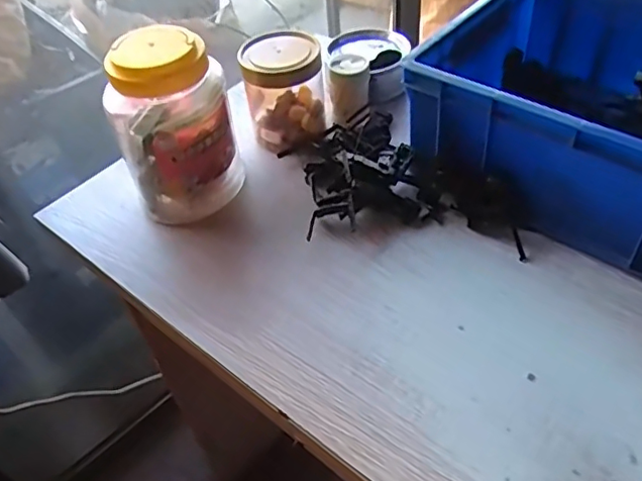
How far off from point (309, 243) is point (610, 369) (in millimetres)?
270

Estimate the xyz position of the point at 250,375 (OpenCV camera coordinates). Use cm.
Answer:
(-5.6, 10.8, 46.0)

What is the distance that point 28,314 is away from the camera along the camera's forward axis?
116.9cm

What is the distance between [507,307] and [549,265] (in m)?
0.064

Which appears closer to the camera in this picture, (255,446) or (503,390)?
(503,390)

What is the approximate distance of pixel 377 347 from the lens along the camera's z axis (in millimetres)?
474

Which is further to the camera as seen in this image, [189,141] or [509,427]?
[189,141]

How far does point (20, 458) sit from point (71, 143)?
1.954 ft

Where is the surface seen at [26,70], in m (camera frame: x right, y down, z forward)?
(-0.582, -0.337, 1.142)

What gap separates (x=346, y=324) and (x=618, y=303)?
22.7 cm

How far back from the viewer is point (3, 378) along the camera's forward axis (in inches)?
48.31

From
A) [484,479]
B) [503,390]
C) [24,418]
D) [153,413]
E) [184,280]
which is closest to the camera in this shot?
[484,479]

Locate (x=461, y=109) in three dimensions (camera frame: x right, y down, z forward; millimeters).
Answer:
(125, -116, 511)

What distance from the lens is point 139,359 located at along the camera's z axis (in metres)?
1.181

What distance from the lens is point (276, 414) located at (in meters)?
0.442

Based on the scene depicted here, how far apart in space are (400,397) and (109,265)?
304 millimetres

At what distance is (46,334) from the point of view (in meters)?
1.233

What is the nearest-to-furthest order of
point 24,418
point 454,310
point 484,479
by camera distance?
point 484,479 → point 454,310 → point 24,418

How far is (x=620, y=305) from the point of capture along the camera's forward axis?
47.9cm

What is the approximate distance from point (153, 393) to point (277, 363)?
2.627ft

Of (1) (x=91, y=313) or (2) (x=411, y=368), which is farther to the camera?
(1) (x=91, y=313)

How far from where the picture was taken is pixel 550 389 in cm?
43.3

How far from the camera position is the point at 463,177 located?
21.79 inches
